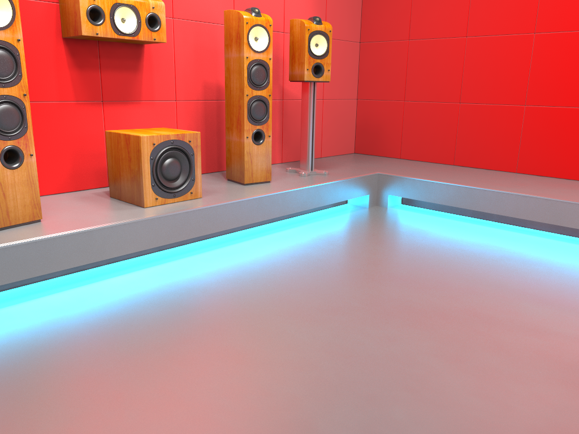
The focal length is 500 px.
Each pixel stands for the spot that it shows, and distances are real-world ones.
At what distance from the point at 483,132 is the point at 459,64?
573 millimetres

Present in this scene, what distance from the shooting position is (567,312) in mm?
2001

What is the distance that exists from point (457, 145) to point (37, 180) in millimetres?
3134

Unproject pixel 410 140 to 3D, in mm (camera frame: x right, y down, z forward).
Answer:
(1053, -665, 4352)

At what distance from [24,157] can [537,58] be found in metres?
3.34

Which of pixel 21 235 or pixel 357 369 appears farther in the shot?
pixel 21 235

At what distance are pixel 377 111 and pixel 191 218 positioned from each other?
2582 millimetres

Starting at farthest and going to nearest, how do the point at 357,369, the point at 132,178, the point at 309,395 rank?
the point at 132,178 → the point at 357,369 → the point at 309,395

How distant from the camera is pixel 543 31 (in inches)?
138

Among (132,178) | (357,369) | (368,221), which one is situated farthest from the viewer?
(368,221)

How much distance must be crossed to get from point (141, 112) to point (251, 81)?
70 centimetres

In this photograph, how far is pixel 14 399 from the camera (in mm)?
1383

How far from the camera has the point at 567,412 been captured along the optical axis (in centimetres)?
137

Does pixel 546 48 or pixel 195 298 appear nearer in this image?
pixel 195 298

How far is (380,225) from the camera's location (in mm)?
3215

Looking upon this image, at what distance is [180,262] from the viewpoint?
2481mm

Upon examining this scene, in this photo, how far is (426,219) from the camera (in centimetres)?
339

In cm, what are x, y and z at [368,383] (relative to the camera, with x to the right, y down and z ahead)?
(24, 50, 149)

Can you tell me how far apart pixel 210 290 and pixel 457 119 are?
2.77 meters

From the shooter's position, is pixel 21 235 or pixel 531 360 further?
pixel 21 235

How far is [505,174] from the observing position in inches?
147

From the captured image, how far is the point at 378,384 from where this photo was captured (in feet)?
4.88

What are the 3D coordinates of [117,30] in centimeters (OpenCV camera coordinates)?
(-90, -98, 263)
